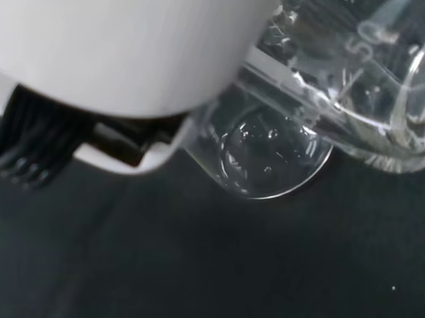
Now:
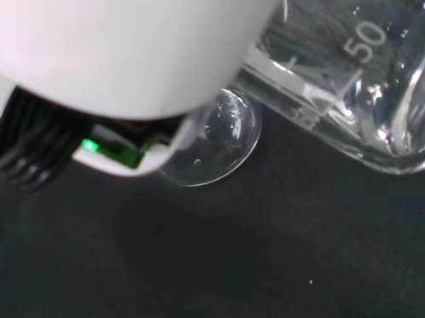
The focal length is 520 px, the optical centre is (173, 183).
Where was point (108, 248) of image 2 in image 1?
[180, 260]
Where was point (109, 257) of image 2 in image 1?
[181, 269]
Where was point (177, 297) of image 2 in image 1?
[247, 308]
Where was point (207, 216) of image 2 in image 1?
[278, 228]
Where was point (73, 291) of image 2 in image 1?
[146, 301]
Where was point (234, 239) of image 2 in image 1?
[305, 249]
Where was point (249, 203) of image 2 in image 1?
[322, 213]
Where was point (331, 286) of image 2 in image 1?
[410, 296]
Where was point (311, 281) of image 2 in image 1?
[388, 291]
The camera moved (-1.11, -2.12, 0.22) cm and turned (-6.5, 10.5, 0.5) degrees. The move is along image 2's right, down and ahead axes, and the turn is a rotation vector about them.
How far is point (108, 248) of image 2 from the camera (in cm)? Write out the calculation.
Match in image 1: (180, 260)
Lens distortion: small
Without the rotation = (180, 260) rotated by (6.5, -10.5, -0.5) degrees = (85, 201)
Shift in y = 201 - 248 = -47 px
Pixels from centre = 201 - 183 = 18 px
Depth = (focal length * move down - pixels from centre * move ahead) / shift = (520 * (-2.12) - 18 * 0.22) / (-47) = (-1102.4 - 3.96) / (-47) = -1106.36 / (-47) = 23.5 cm
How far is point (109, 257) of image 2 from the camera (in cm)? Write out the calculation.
Match in image 1: (181, 269)
Lens distortion: small
Without the rotation = (181, 269) rotated by (6.5, -10.5, -0.5) degrees = (86, 210)
Shift in y = 210 - 257 = -47 px
Pixels from centre = 210 - 183 = 27 px
Depth = (focal length * move down - pixels from centre * move ahead) / shift = (520 * (-2.12) - 27 * 0.22) / (-47) = (-1102.4 - 5.94) / (-47) = -1108.34 / (-47) = 23.6 cm
